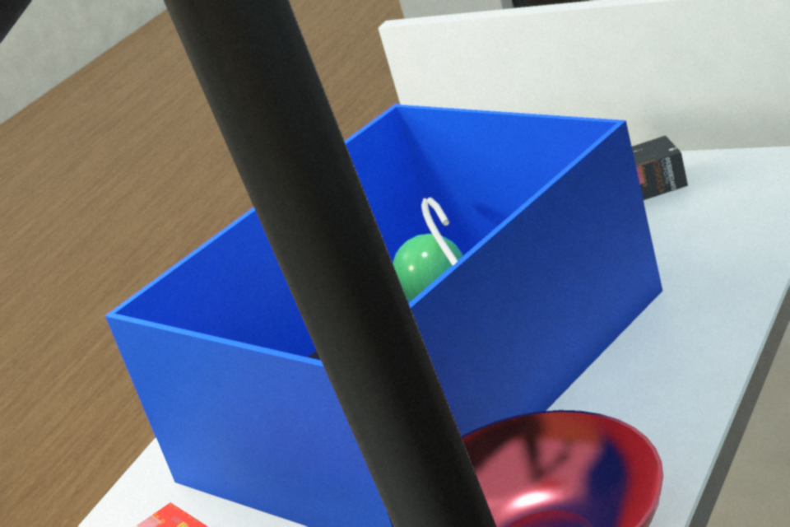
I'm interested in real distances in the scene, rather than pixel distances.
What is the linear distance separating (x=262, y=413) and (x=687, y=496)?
0.32 m

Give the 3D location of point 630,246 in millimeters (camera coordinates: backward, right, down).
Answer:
(-1312, 203, -14)

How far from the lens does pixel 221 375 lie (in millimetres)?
1158

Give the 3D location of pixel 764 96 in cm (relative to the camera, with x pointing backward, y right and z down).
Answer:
(-159.4, 38.5, -17.4)

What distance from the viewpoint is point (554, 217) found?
4.012 ft

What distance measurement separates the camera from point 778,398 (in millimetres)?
1792

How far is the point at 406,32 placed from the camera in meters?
1.74

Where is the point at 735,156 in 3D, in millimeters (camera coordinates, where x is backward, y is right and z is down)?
(-1549, 345, -109)

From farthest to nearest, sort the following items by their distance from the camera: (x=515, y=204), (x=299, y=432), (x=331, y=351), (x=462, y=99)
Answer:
(x=462, y=99)
(x=515, y=204)
(x=299, y=432)
(x=331, y=351)

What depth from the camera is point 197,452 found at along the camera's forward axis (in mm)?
1248

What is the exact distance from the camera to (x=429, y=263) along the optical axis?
1.34m

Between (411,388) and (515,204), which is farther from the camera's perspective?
(515,204)

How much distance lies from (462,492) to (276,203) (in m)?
0.21

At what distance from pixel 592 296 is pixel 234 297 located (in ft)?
1.01

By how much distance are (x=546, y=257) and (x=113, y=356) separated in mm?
2332

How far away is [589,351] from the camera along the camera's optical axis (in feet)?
4.21

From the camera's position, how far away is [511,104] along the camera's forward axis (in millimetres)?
1731

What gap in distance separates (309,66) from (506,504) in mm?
494

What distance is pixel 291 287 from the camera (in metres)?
0.81

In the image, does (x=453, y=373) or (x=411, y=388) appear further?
(x=453, y=373)

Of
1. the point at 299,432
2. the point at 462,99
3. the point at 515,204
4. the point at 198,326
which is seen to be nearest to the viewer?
the point at 299,432

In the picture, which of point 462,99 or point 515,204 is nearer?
point 515,204

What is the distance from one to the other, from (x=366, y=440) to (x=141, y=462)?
0.55 metres
